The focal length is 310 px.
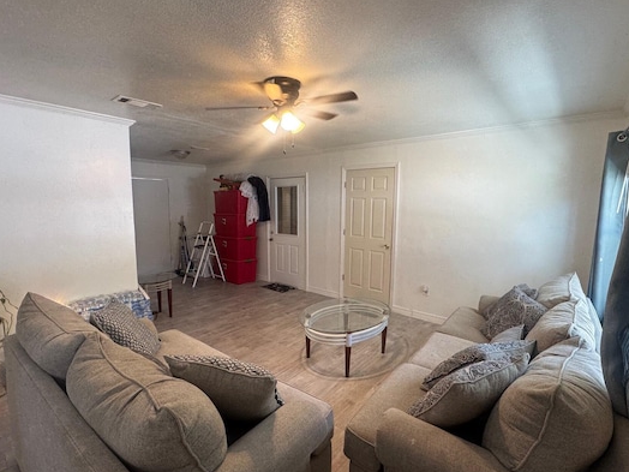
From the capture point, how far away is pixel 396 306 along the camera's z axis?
13.5 ft

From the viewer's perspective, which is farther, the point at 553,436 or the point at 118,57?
the point at 118,57

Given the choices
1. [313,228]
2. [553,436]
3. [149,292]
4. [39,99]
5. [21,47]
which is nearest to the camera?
[553,436]

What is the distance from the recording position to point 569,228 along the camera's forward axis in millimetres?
2931

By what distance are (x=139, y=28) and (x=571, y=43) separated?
2.16 m

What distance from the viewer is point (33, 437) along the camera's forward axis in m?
1.25

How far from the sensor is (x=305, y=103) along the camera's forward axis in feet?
7.79

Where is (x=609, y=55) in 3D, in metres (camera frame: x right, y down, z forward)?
(1.62, -0.99, 1.70)

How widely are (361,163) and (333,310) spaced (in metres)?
2.08

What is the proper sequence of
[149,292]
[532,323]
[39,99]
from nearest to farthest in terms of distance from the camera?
1. [532,323]
2. [39,99]
3. [149,292]

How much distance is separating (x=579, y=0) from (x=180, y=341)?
282cm

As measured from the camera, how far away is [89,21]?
1.43m

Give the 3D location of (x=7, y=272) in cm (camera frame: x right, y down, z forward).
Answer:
(-249, 29, 253)

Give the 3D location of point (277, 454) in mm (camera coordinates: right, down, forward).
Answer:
(-130, 781, 1110)

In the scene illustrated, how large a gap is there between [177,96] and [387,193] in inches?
106

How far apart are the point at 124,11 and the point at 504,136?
3.33 m

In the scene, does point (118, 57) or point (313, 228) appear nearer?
point (118, 57)

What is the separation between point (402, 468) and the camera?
1151 mm

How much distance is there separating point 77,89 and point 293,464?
274cm

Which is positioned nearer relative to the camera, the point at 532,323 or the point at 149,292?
the point at 532,323

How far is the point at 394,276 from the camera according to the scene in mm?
4109

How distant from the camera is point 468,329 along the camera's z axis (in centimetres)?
250

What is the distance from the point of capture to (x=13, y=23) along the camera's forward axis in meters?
1.45
